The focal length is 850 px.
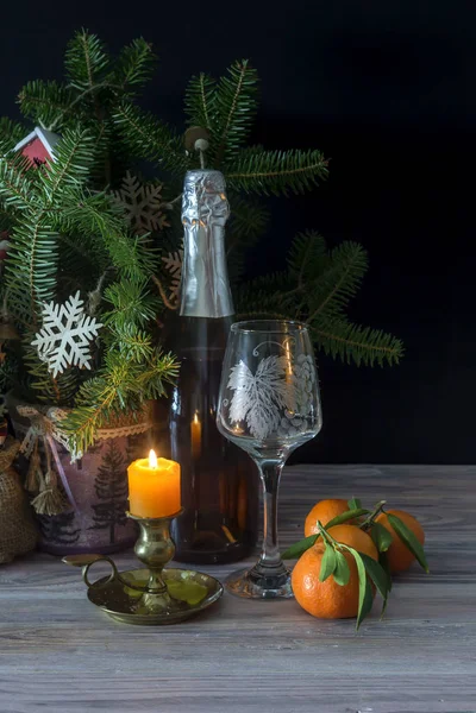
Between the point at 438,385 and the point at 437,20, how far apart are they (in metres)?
0.50

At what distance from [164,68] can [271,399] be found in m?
0.61

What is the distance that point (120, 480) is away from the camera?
2.92 feet

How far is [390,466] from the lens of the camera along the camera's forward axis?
48.2 inches

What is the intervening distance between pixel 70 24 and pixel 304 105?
336mm

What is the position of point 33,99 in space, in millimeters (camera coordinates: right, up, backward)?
(-233, 294, -973)

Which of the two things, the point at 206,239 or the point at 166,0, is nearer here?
the point at 206,239

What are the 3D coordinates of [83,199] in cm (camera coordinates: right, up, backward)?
(-15, 16, -84)

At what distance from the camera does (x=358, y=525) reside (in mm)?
833

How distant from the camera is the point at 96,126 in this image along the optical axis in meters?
0.96

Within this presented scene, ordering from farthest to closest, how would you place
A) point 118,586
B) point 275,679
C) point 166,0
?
point 166,0
point 118,586
point 275,679

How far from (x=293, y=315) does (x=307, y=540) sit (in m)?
0.33

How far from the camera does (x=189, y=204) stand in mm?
855

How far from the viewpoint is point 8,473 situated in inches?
34.4

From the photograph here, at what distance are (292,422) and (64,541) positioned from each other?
0.96 feet

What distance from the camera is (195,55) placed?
3.83ft

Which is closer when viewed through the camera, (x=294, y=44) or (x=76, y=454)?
(x=76, y=454)

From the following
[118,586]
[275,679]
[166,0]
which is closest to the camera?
[275,679]

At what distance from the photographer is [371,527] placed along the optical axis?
819 mm

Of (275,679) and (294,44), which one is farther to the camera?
(294,44)

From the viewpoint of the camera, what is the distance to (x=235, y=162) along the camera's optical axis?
979 millimetres

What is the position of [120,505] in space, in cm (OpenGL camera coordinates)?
(-12, -16, -89)

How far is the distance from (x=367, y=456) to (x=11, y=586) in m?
0.59
